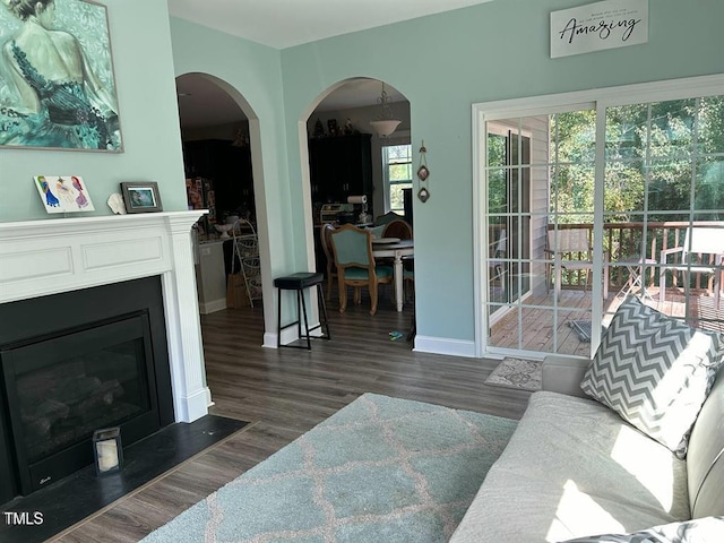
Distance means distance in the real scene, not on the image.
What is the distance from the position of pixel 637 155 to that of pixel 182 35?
3.37 m

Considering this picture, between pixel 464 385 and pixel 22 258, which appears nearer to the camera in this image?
pixel 22 258

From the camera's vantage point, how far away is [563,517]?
1.56 m

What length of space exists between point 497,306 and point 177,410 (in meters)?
2.55

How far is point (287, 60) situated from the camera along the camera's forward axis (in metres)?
4.89

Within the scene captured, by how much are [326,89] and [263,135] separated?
0.70m

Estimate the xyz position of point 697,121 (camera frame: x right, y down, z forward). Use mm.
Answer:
(2177, -973, 3461)

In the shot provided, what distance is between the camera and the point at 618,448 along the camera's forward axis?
1962mm

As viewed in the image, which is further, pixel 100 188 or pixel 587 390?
pixel 100 188

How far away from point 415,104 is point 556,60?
111cm

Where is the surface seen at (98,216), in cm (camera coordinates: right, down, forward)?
(-141, -29, 285)

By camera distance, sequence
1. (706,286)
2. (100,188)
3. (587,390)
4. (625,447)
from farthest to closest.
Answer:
(706,286) → (100,188) → (587,390) → (625,447)

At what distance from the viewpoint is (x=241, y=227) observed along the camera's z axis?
866 centimetres

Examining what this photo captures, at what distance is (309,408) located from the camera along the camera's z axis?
353 cm

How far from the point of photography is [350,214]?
8.79m

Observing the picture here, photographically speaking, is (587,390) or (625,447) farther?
(587,390)

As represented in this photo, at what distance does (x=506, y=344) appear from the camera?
4.38 metres

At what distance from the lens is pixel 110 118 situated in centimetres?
294

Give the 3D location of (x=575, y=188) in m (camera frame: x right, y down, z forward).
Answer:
(1.57, -0.61, 3.93)

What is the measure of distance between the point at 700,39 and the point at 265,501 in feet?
12.1

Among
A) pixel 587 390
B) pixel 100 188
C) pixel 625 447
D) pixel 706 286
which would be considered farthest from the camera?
pixel 706 286

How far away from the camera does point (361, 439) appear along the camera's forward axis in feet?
9.95

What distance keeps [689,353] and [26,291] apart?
2.86 m
